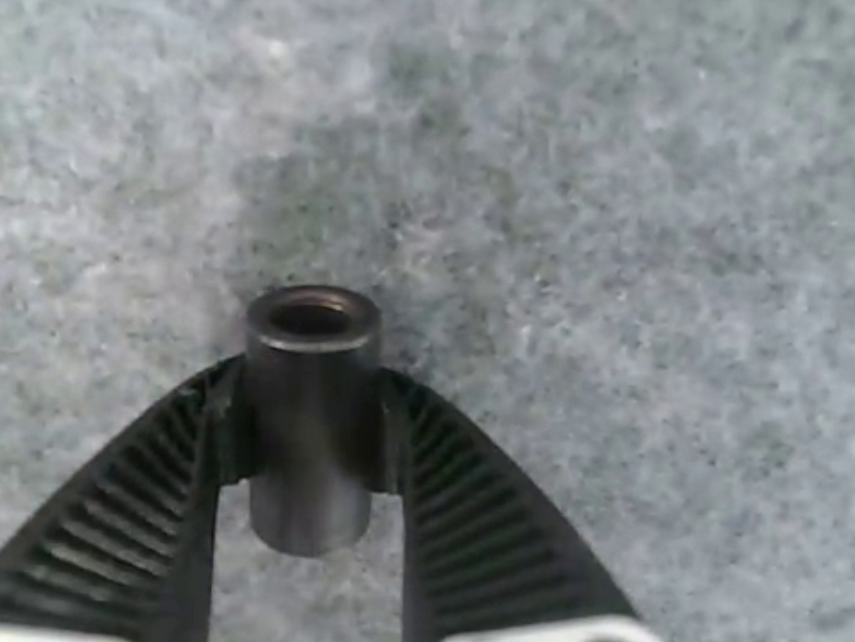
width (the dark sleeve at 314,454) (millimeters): 19
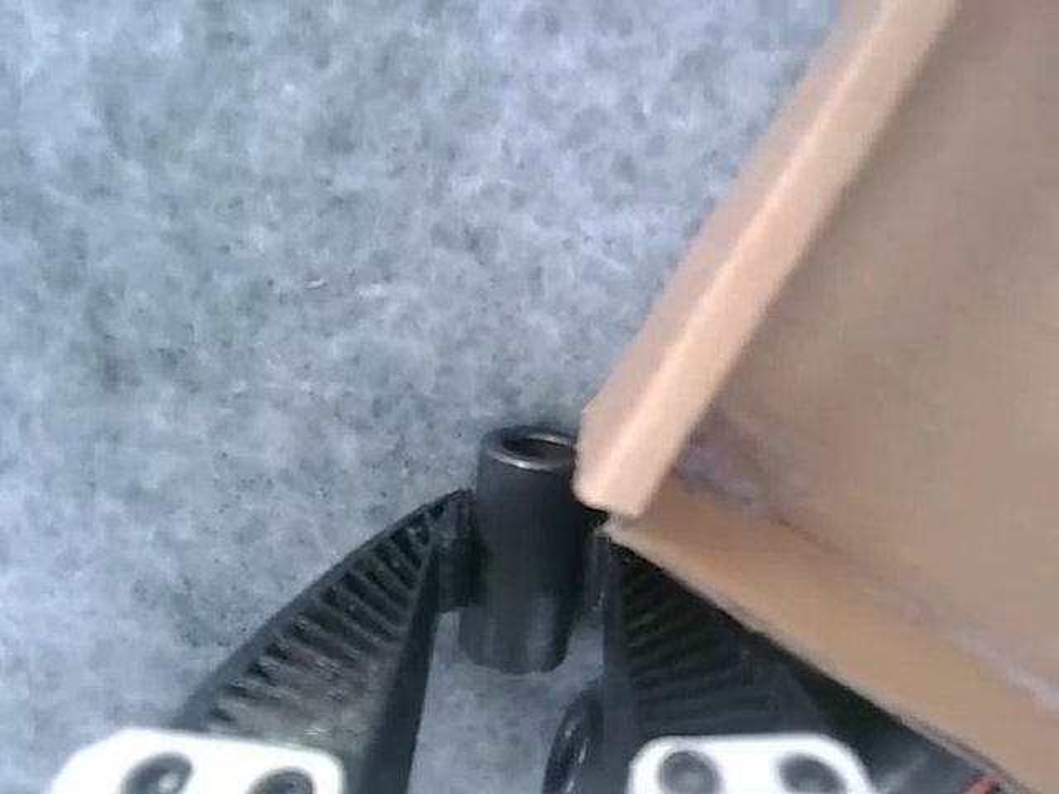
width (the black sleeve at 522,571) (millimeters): 20
